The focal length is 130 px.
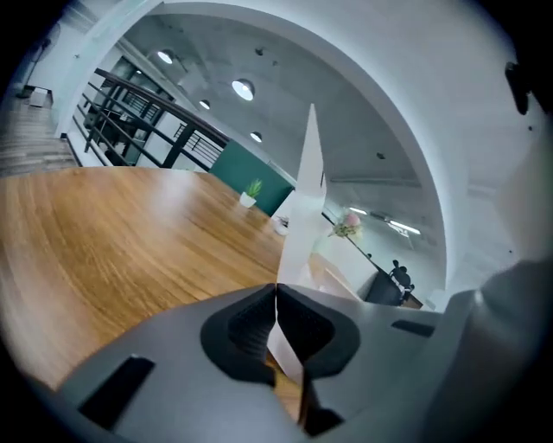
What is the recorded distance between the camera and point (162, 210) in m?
0.179

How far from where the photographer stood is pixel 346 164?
406.3 cm

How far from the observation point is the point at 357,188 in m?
4.647

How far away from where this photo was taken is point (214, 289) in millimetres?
142

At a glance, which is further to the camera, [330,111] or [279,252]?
[330,111]

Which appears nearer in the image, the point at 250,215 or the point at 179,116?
the point at 250,215

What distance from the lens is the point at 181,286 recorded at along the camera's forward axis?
113 millimetres

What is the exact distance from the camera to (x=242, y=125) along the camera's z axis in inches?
187.12

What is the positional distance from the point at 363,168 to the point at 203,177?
180.42 inches

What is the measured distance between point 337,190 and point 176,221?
682.5 cm

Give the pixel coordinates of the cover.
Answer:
(305, 216)

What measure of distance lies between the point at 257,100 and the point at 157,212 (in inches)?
218.40

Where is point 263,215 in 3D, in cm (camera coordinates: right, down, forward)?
(-5.8, -2.4, 64.0)

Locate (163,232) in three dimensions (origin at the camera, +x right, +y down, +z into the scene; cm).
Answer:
(-15.7, 1.6, 15.0)

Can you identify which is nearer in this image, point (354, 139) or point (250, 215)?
point (250, 215)

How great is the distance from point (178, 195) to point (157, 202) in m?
0.072

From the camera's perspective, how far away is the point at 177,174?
1.082ft

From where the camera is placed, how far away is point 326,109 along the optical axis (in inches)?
100.40
